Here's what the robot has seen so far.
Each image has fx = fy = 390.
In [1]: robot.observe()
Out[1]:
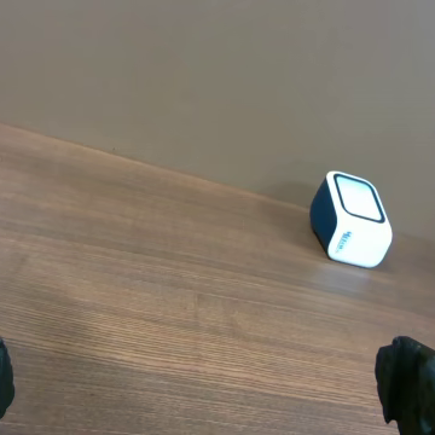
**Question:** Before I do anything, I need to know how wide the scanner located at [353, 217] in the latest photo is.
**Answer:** About 121 mm across.

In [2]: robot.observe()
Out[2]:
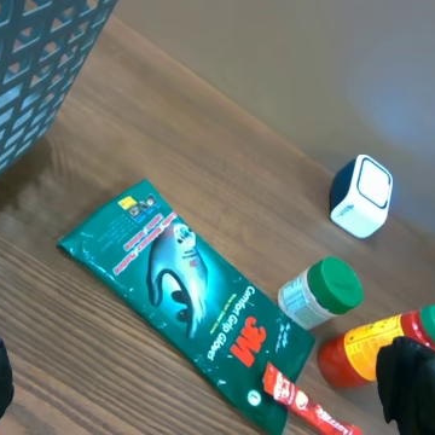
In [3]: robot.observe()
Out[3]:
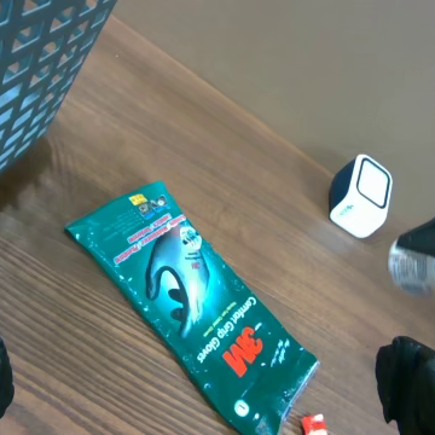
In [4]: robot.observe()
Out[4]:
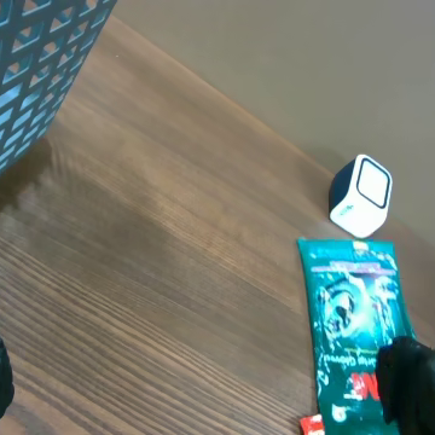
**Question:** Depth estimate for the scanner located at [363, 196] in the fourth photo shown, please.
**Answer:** Roughly 663 mm.

